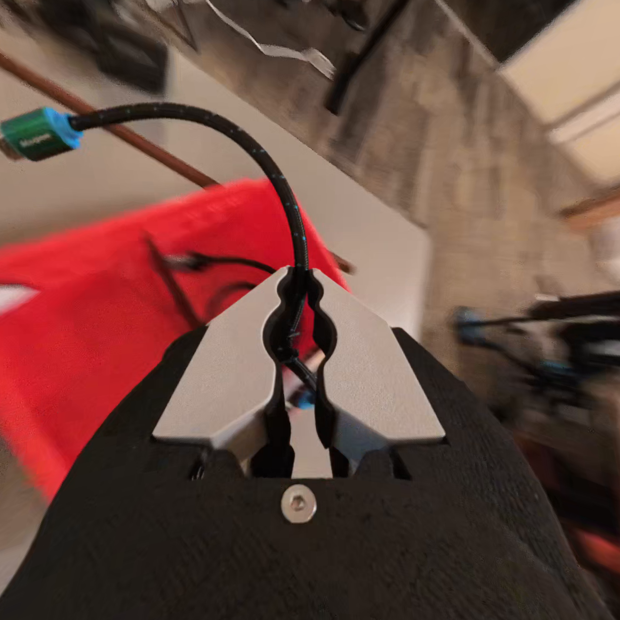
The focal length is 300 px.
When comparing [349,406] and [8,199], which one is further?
[8,199]

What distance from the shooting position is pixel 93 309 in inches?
11.34

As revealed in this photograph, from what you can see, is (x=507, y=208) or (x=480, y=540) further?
(x=507, y=208)

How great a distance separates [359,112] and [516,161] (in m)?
1.876

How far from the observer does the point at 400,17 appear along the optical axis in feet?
7.222

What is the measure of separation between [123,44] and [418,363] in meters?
0.418

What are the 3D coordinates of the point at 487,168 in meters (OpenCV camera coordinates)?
(1.419, -1.144, 2.382)

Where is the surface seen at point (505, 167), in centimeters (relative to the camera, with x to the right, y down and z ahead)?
(166.4, -122.8, 254.9)

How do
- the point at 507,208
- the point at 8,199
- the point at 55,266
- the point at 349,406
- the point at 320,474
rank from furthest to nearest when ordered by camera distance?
1. the point at 507,208
2. the point at 320,474
3. the point at 8,199
4. the point at 55,266
5. the point at 349,406

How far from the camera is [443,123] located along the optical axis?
2.175 m

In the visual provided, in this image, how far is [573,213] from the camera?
2.759 metres

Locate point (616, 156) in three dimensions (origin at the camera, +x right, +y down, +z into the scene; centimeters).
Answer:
(348.4, -176.1, 343.2)

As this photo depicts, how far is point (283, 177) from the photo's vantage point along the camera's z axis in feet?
0.423

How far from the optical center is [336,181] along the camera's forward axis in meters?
0.499

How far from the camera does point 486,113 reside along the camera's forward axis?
2.594 meters

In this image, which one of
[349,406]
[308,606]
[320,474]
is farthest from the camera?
[320,474]

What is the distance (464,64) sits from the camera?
2.595 metres

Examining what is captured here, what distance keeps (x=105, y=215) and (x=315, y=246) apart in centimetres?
22.9

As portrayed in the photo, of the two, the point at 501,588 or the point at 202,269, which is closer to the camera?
the point at 501,588

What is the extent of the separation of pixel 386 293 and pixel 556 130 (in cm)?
425.2

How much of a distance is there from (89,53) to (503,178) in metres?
2.954

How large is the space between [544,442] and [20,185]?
6.538ft

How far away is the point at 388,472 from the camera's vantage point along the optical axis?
2.34 inches
